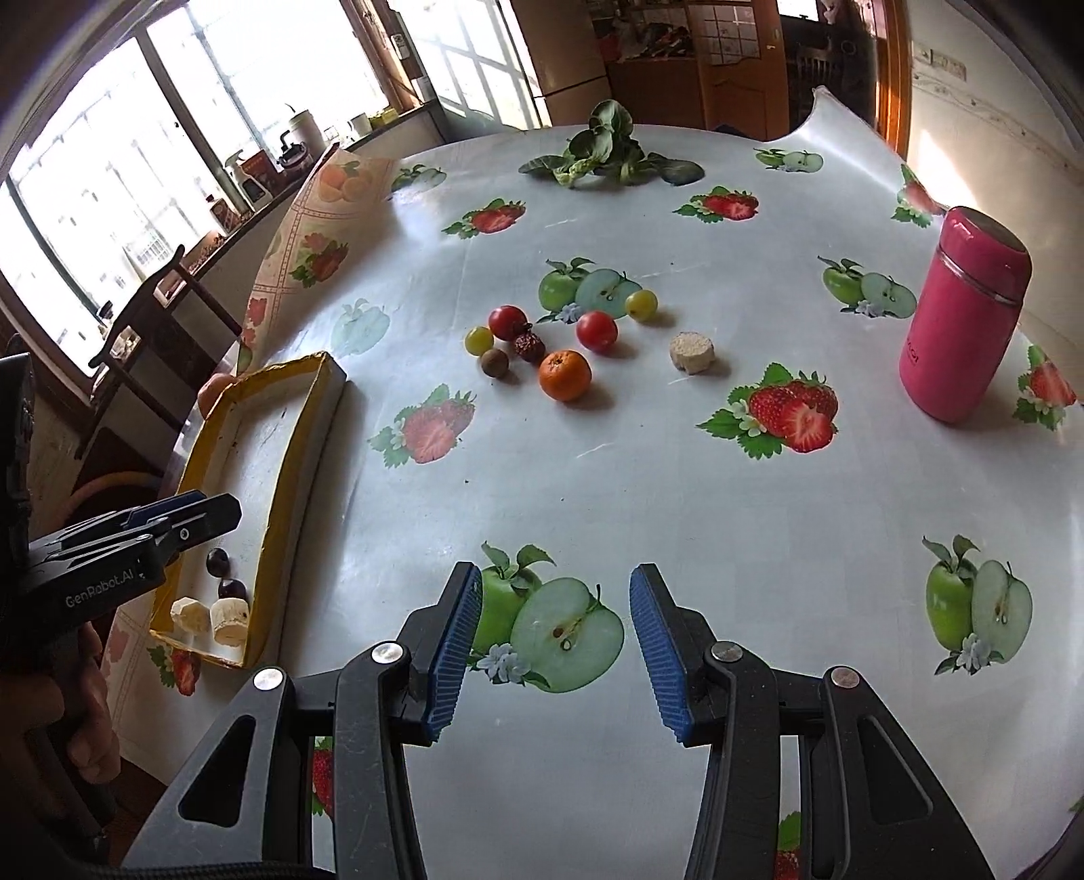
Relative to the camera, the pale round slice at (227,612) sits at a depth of 23 centimeters.
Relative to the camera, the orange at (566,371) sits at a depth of 27 centimeters.
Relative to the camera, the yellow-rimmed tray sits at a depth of 36 centimeters.
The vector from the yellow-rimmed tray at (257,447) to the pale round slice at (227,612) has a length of 20 centimeters.
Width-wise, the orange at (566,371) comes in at 3 centimeters.
